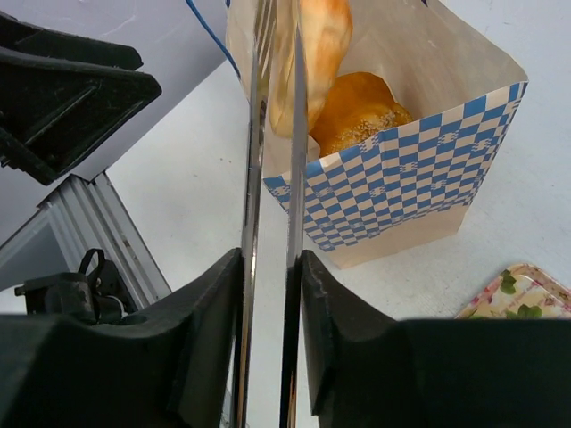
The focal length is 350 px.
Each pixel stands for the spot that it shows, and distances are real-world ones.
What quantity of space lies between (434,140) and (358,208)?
0.269 feet

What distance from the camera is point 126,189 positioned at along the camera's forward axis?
2.061 feet

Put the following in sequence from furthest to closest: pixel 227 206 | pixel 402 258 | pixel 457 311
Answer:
1. pixel 227 206
2. pixel 402 258
3. pixel 457 311

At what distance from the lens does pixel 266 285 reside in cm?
48.1

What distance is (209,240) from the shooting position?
1.758 ft

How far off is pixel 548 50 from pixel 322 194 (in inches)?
17.13

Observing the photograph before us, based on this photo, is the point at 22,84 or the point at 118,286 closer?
the point at 22,84

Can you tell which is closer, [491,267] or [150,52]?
[491,267]

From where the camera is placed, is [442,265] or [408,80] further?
[442,265]

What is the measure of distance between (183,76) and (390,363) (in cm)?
72.5

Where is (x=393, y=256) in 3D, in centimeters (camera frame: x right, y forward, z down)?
(13.5, 43.7, 4.7)

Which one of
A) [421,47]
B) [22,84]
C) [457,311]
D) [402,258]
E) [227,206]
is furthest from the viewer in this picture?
[227,206]

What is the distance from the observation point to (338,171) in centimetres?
21.2

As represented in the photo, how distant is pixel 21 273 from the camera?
2.158ft

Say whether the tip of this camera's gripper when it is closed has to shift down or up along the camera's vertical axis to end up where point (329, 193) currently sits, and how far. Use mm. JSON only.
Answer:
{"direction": "up", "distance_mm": 34}

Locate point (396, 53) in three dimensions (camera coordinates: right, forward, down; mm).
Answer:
(111, 348, -167)

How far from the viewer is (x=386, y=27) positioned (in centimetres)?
34.1

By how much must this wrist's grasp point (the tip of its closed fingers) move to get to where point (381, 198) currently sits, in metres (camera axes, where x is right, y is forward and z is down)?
(0.079, 0.118, -0.032)

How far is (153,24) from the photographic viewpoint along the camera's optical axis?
570 millimetres

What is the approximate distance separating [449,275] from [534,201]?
132 millimetres

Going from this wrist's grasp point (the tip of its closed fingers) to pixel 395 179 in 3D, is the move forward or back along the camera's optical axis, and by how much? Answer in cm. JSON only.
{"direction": "forward", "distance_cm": 9.7}

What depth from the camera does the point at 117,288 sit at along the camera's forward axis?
0.56 meters

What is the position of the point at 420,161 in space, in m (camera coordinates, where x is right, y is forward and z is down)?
(0.089, 0.230, -0.038)

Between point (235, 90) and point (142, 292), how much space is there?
0.38m

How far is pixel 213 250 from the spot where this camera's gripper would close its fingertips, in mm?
392

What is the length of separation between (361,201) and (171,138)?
0.47m

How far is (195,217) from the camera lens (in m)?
0.56
